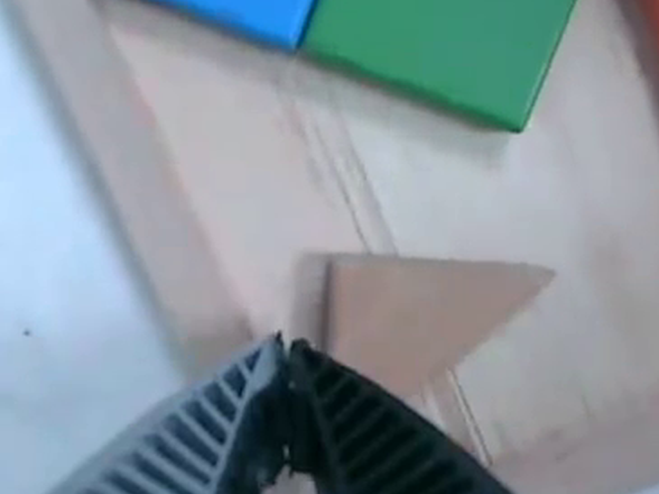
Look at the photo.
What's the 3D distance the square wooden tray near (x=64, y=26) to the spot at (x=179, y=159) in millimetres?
26 millimetres
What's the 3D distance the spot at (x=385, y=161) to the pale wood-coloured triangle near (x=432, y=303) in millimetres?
25 millimetres
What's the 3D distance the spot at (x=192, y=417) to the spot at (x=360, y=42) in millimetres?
58 millimetres
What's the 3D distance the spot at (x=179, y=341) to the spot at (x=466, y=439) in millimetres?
51 millimetres
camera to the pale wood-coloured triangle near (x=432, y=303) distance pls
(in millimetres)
134 millimetres
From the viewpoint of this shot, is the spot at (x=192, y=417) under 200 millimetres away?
yes
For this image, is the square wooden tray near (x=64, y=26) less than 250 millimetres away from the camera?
yes
